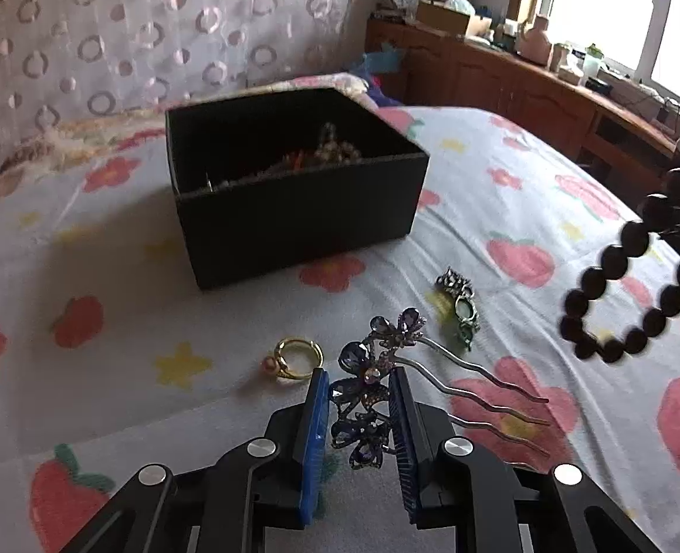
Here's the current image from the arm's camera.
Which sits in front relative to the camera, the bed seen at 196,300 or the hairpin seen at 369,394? the hairpin
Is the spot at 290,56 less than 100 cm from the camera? nope
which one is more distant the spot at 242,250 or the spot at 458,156 the spot at 458,156
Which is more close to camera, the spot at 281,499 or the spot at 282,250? the spot at 281,499
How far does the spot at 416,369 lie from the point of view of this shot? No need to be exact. about 15 cm
